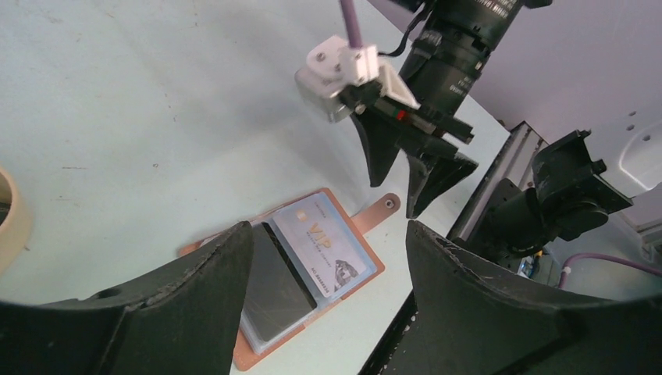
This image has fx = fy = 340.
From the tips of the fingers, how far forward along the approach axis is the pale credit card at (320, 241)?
Estimated 78 millimetres.
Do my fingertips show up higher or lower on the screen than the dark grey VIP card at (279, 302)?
In the 2D image, the fingertips appear higher than the dark grey VIP card at (279, 302).
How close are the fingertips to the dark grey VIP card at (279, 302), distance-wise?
About 143 millimetres.
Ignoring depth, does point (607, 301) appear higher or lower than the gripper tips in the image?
Point (607, 301) is lower in the image.
